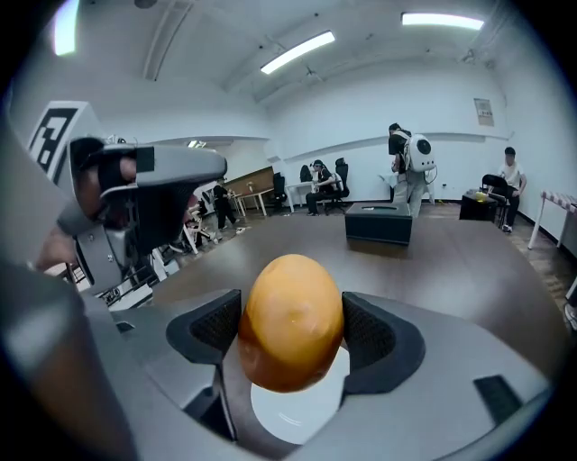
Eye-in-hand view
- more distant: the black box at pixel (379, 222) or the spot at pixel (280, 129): The spot at pixel (280, 129).
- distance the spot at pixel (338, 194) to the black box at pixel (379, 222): 2.85 meters.
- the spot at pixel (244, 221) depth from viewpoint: 4.44 meters.
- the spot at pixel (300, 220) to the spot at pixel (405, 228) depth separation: 0.48 meters.
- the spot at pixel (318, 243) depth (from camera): 0.52 meters.
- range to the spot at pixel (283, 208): 4.66 meters.
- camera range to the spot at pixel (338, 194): 3.03 meters.
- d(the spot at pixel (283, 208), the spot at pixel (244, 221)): 1.38 meters.
